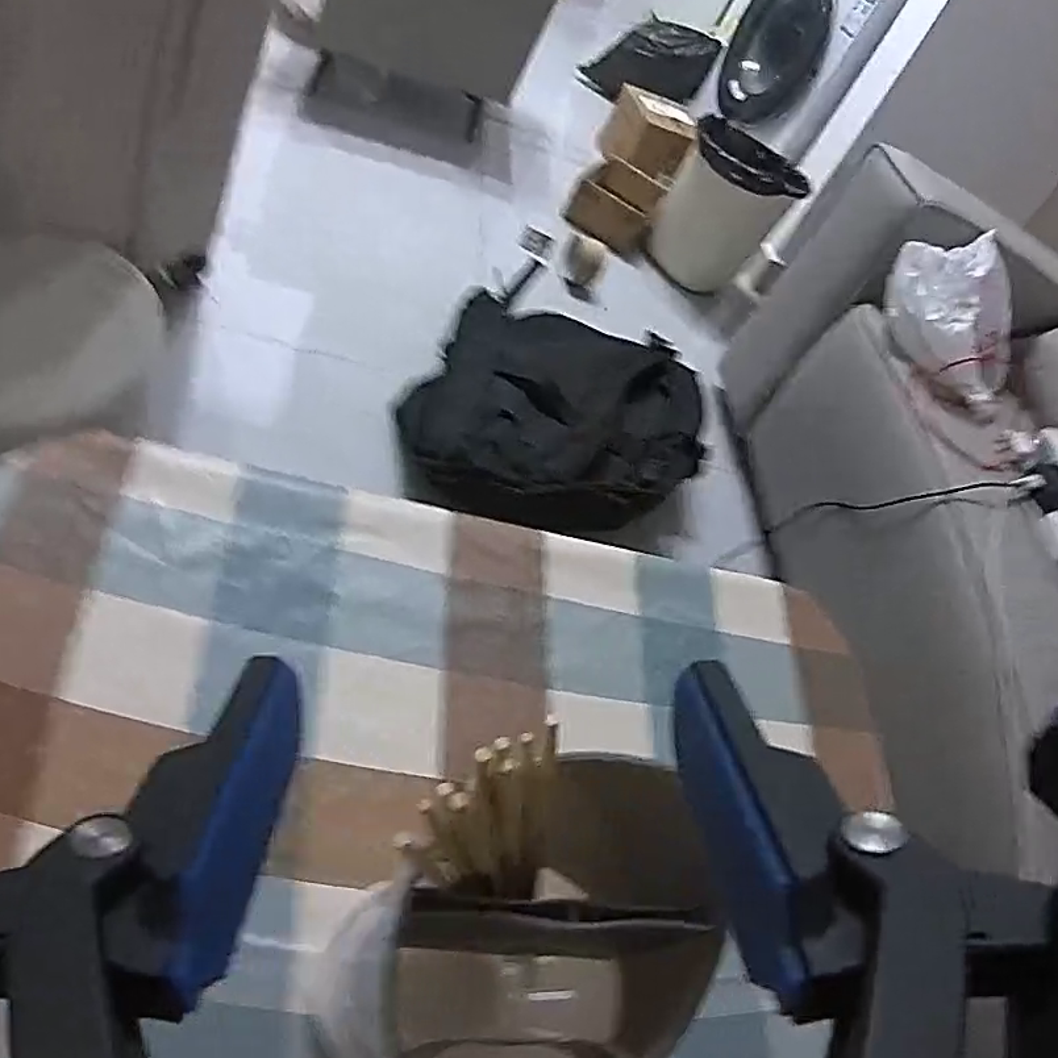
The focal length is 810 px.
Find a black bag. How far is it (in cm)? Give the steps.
Location: (552, 413)
Edges: (421, 376), (697, 474)
Size in the image = √((697 − 421)² + (474 − 376)²) = 293 px
Physical size ≈ 37.7 cm
Depth = focal length × physical size ÷ size in the image = 810 × 37.7 ÷ 293 = 104.2 cm
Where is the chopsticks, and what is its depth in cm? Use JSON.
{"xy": [495, 815], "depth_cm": 21.8}
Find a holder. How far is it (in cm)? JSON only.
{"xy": [525, 979], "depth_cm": 24.3}
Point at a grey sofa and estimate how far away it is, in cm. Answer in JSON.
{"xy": [945, 636], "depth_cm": 72.0}
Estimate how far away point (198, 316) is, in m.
1.023
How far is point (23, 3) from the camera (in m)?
0.577
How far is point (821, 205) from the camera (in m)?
1.422
